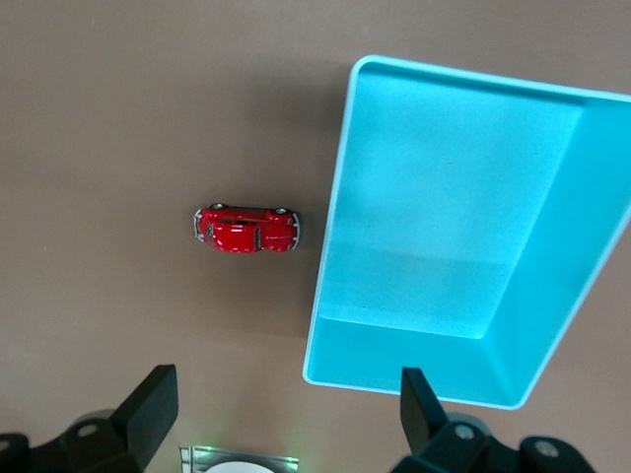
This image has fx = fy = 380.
**Can you tell how far pixel (x=524, y=83) is from the camera?**
About 26.8 centimetres from the camera.

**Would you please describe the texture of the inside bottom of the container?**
It looks finely grained and slightly speckled, without any printed pattern.

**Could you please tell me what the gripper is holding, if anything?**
Nothing; it's open and empty.

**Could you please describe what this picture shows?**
A small red toy car sits beside an empty bright blue plastic bin on a plain brownish surface, with black gripper fingers visible at the bottom edge.

**What's the distance to pixel (x=497, y=16) from the camera position?**
Around 33.4 centimetres.

**How far back from the lens is pixel (x=513, y=189)?**
40.4 centimetres, roughly.

**Depth reading at the red beetle toy @ (x=247, y=229)?**
39.8 centimetres from the camera.

